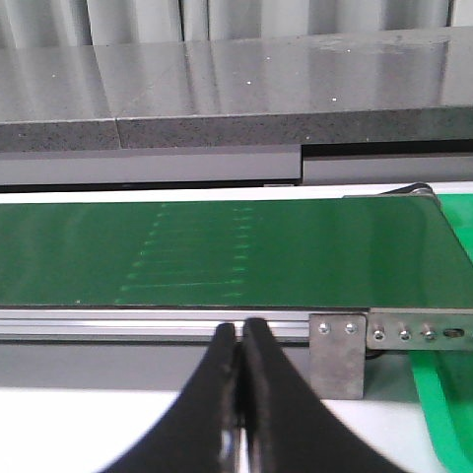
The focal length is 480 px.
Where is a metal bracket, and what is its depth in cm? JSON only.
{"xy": [335, 335], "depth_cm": 29.1}
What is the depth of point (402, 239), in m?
0.349
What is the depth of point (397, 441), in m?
0.285
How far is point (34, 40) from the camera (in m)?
1.148
